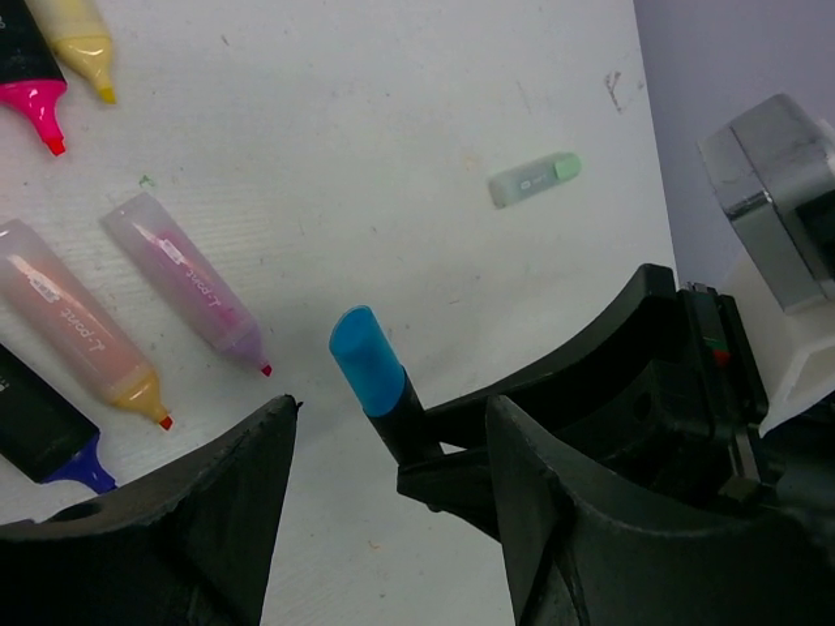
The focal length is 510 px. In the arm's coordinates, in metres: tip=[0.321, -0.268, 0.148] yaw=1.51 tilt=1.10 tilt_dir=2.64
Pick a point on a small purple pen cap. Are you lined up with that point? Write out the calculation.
Small purple pen cap: at (82, 468)
Going straight down, the gripper lands at: (224, 383)
Gap right in the image: about -0.061 m
Gap up in the image: about -0.032 m
Image right, in the arm's axes = (cos(yaw), sin(yaw)) = (cos(1.51), sin(1.51)) = (0.061, 0.998)
Image up, in the arm's axes = (-sin(yaw), cos(yaw)) = (-0.998, 0.061)
Move = gap right * image right + gap up * image up = -0.061 * (0.061, 0.998) + (-0.032) * (-0.998, 0.061) = (0.028, -0.063) m
Goal = tip + move = (0.321, -0.268) + (0.028, -0.063) = (0.349, -0.331) m
Length of the move = sqrt(0.028^2 + (-0.063)^2) = 0.069 m
Lined up (within 0.02 m)? 0.069 >= 0.02, so no
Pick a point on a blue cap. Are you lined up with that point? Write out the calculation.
Blue cap: at (363, 355)
Going straight down, the gripper lands at: (224, 383)
Gap right in the image: about 0.006 m
Gap up in the image: about 0.013 m
Image right, in the arm's axes = (cos(yaw), sin(yaw)) = (cos(1.51), sin(1.51)) = (0.061, 0.998)
Image up, in the arm's axes = (-sin(yaw), cos(yaw)) = (-0.998, 0.061)
Move = gap right * image right + gap up * image up = 0.006 * (0.061, 0.998) + 0.013 * (-0.998, 0.061) = (-0.013, 0.007) m
Goal = tip + move = (0.321, -0.268) + (-0.013, 0.007) = (0.308, -0.261) m
Length of the move = sqrt((-0.013)^2 + 0.007^2) = 0.015 m
Lined up (within 0.02 m)? 0.015 < 0.02, so yes
